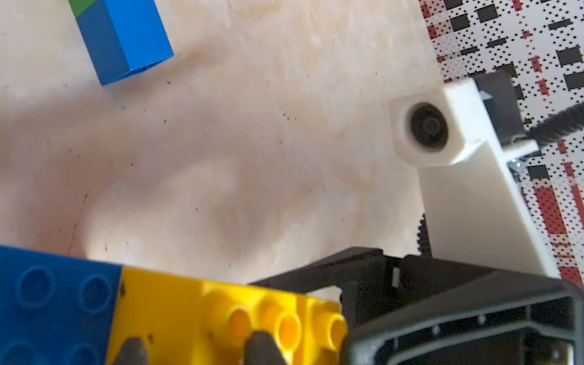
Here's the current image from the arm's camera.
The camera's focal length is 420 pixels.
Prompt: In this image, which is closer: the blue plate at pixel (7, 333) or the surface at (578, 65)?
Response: blue plate at pixel (7, 333)

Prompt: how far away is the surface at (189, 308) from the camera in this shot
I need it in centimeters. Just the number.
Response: 9.7

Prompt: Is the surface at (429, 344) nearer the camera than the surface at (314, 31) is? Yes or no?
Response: yes

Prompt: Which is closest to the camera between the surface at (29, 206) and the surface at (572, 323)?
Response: surface at (572, 323)

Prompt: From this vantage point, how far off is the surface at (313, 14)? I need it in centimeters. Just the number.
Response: 39.8

